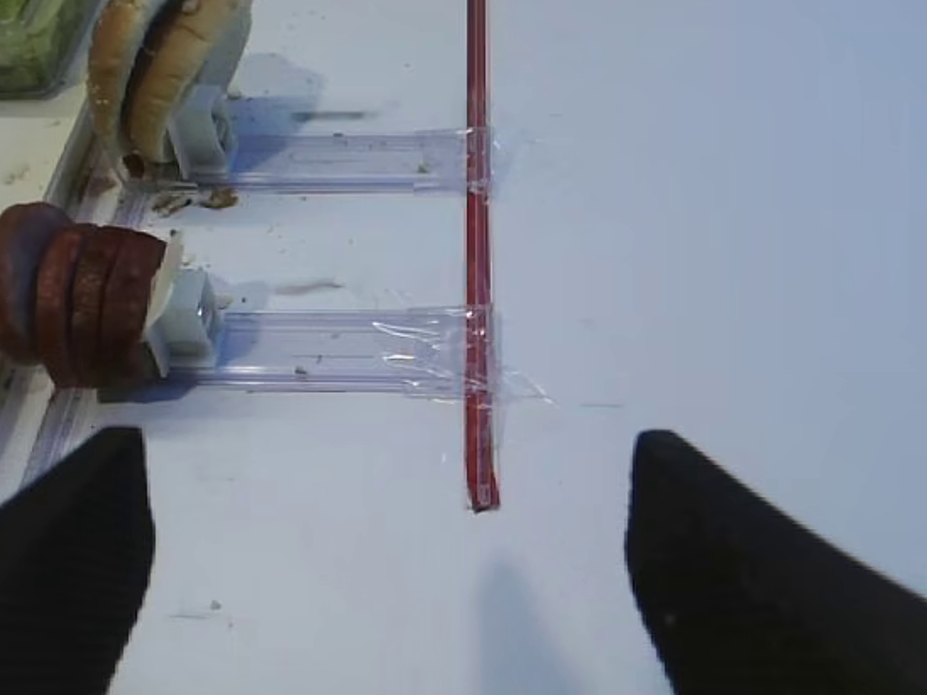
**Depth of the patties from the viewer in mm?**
271mm

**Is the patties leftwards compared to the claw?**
yes

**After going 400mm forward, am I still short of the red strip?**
no

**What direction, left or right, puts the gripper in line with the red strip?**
right

